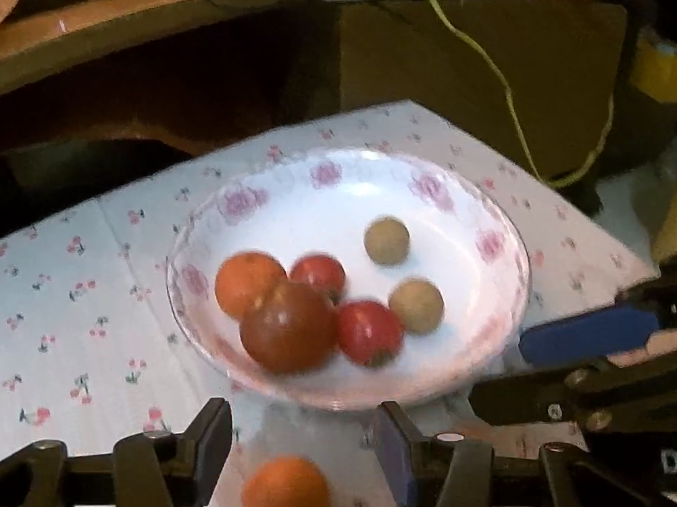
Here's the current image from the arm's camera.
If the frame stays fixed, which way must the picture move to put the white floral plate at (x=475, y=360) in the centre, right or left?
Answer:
left
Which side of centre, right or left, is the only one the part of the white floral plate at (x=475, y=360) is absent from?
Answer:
left
